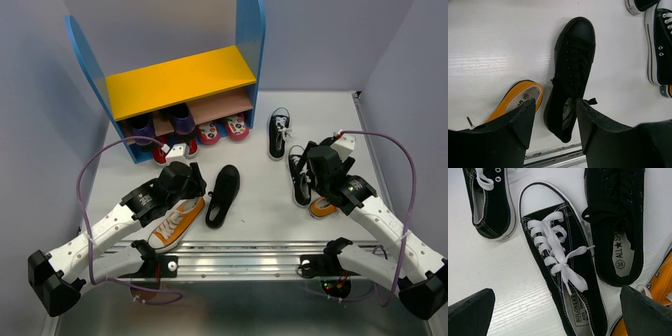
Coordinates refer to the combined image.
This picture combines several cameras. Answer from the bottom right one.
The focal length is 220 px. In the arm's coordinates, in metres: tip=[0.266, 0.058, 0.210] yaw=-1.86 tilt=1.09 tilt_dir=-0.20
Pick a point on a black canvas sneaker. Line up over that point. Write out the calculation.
Black canvas sneaker: pixel (563, 274)
Going straight down, the gripper lands at: (579, 301)
Offset right in the image ≈ -0.014 m
Offset up in the image ≈ 0.029 m
Image right, in the arm's axes = (cos(yaw), sin(yaw)) = (cos(-1.86), sin(-1.86)) = (-0.285, -0.958)
Image up, in the arm's axes = (-sin(yaw), cos(yaw)) = (0.958, -0.285)
Move = offset right × image right + offset up × image up = -0.014 × (-0.285, -0.958) + 0.029 × (0.958, -0.285) = (0.032, 0.005) m
Target = tip + move = (0.266, 0.058) + (0.032, 0.005) = (0.298, 0.063) m
Length of the move = √(0.032² + 0.005²) = 0.032 m
Already lined up (within 0.02 m)? 0.032 ≥ 0.02, so no
